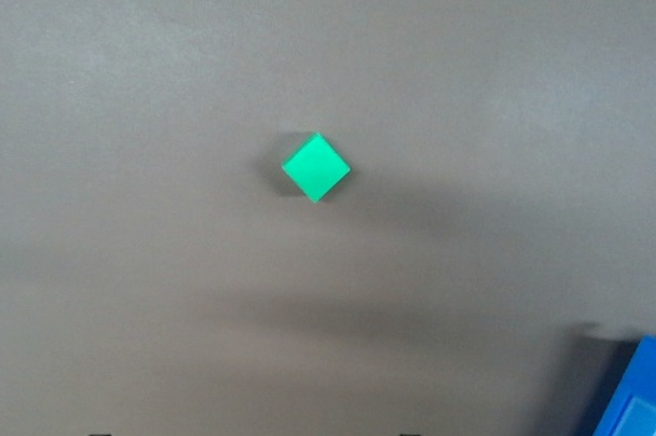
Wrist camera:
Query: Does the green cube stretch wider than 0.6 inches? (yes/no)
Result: Yes.
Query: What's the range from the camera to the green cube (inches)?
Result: 12.7 inches from the camera.
